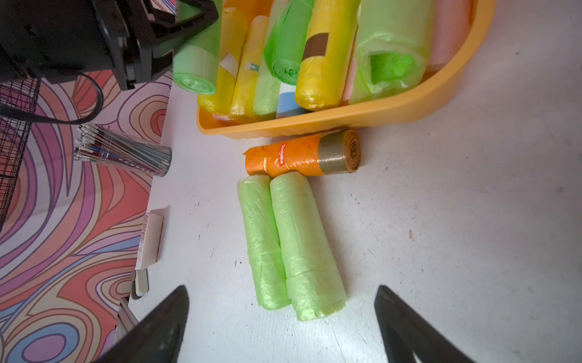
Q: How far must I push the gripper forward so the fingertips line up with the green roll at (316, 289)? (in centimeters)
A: It's 6.4 centimeters.
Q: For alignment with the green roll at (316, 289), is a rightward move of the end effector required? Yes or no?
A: Yes.
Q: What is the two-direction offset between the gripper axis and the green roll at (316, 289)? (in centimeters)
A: It's 3.1 centimeters right and 7.9 centimeters down.
